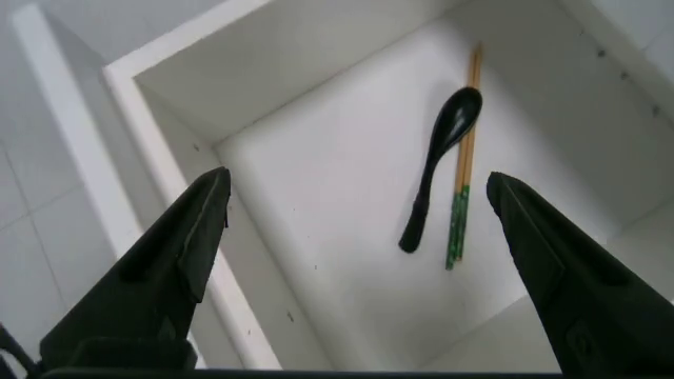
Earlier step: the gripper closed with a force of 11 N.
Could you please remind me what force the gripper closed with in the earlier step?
The gripper closed with a force of 11 N.
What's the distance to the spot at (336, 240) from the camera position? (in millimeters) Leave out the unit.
353
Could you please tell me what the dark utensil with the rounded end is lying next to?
It is lying next to a pair of wooden chopsticks with green ends.
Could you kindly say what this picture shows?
The picture shows a black gripper above a white, open drawer or box holding a black spoon and a pair of chopsticks.
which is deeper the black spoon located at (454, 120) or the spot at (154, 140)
black spoon located at (454, 120)
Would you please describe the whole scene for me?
A black spoon and a pair of wooden chopsticks with green ends lie inside a white, open drawer or box. Two black gripper fingers reach in from the lower left and lower right. Pale grey tiles can be seen outside the white container.
